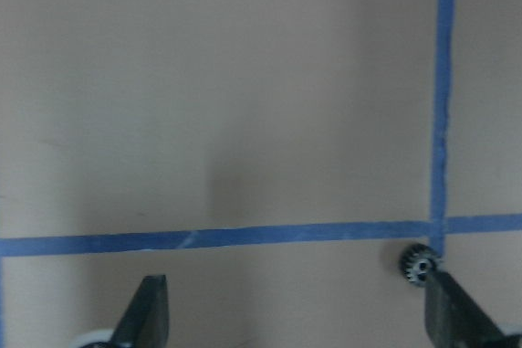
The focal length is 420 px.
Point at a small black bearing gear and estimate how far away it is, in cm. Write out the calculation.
Position in the image: (419, 258)
Opposite edges: (405, 277), (432, 249)
Apparent size = sqrt((432 - 405)^2 + (277 - 249)^2) = 39 px
Physical size ≈ 2.2 cm
Depth = focal length * physical size / apparent size = 420 * 2.2 / 39 = 23.7 cm
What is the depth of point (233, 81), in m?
0.225
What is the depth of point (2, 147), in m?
0.219
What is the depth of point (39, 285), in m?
0.226
